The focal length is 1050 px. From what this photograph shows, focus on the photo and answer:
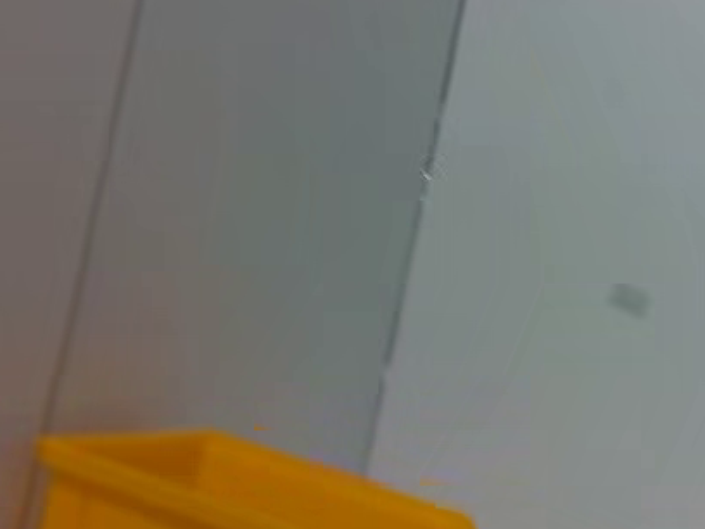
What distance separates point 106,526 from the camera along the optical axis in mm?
520

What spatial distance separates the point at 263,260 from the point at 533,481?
1.029ft

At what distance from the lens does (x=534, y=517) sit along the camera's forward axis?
0.860 meters

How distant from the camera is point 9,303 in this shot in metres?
0.527

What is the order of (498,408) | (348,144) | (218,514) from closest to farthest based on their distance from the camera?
(218,514) → (348,144) → (498,408)

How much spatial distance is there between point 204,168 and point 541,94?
360mm

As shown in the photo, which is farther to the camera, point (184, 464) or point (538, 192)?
point (538, 192)

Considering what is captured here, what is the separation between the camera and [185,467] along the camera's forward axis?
63.2 cm

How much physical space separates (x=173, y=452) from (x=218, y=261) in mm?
123

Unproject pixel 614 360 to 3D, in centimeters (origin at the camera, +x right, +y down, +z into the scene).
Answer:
(21.2, 7.8, 84.4)

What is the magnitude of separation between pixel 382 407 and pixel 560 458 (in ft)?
0.526

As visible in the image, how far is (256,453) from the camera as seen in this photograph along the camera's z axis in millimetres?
629

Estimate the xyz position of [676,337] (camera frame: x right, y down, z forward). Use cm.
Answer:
(25.7, 5.8, 82.6)

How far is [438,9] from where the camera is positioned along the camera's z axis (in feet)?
2.867

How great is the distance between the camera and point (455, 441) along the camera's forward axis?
0.892 metres

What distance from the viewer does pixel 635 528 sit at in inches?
32.62

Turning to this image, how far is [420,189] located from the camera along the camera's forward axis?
91.4 centimetres

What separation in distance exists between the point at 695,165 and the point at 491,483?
12.19 inches

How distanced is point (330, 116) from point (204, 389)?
21.5cm

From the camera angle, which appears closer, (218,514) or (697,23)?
(218,514)

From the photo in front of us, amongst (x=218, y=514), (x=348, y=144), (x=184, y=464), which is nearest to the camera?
(x=218, y=514)

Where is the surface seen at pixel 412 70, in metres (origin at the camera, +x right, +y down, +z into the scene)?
(0.049, -0.159, 0.854)
